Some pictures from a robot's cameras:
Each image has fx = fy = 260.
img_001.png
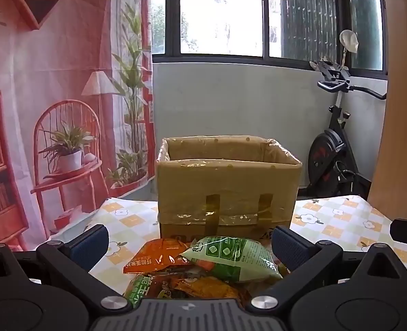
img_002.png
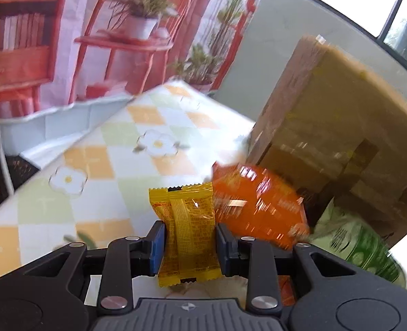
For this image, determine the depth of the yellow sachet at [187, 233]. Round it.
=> 14 centimetres from the camera.
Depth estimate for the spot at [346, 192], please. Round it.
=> Its depth is about 30 centimetres.
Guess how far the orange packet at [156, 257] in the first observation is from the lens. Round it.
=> 43 centimetres, roughly.
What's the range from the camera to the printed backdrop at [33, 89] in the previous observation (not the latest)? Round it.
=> I'd estimate 83 centimetres.
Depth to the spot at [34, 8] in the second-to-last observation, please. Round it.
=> 72 centimetres.
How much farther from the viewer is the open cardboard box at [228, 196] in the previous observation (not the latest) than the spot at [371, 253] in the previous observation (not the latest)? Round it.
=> Roughly 43 centimetres.
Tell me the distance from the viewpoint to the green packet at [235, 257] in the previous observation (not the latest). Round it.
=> Estimated at 37 centimetres.
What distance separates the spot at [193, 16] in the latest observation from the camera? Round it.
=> It's 97 centimetres away.
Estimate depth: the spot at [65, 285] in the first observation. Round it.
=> Roughly 7 centimetres.
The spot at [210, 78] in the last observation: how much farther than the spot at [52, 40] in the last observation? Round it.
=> 75 centimetres, approximately.
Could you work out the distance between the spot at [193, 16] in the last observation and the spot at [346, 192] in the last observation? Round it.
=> I get 99 centimetres.
